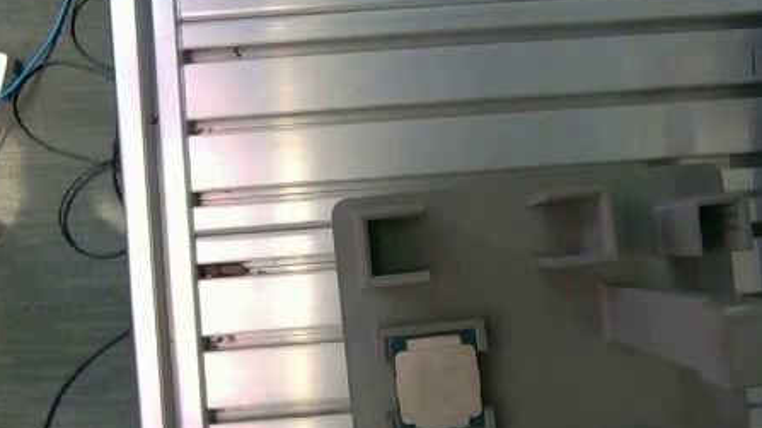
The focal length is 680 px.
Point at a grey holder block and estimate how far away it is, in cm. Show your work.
Location: (699, 224)
Endpoints: (659, 231), (748, 219)
Size in pixels = sqrt((748 - 659)^2 + (231 - 219)^2) = 90 px
True size ≈ 4.5 cm
Distance = focal length * true size / size in pixels = 680 * 4.5 / 90 = 34.0 cm
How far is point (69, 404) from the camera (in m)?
1.187
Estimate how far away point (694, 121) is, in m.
0.379
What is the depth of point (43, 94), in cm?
119.3
